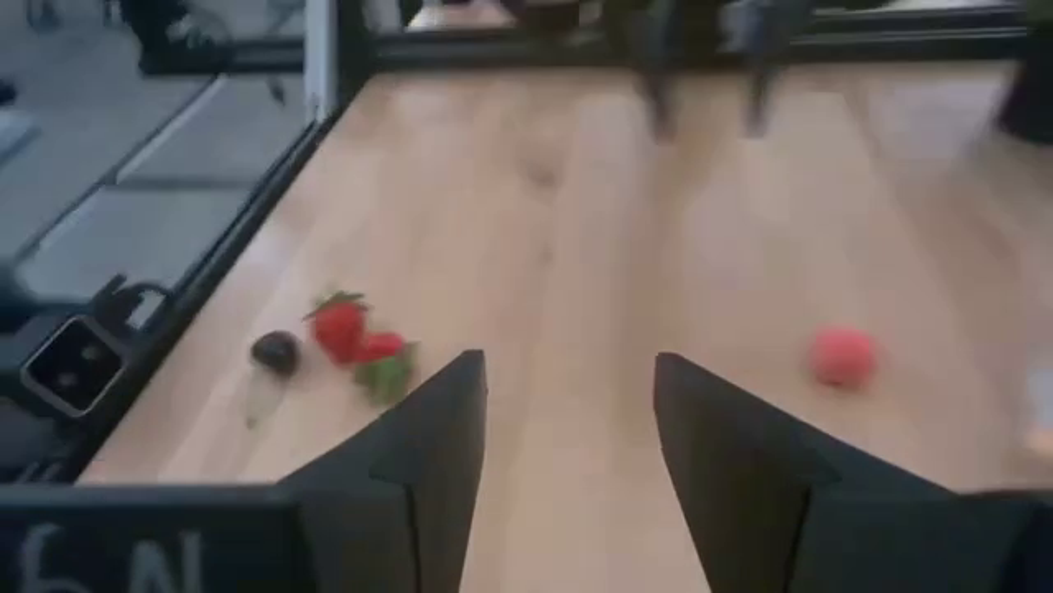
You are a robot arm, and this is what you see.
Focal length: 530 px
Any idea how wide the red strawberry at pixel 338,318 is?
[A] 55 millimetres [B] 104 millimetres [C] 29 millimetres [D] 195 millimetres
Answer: C
